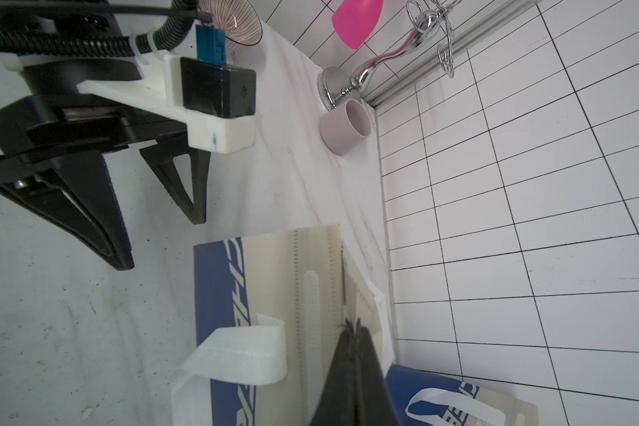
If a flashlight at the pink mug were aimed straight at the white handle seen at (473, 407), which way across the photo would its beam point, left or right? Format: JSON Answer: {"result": "right"}
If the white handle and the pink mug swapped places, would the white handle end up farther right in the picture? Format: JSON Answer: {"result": "no"}
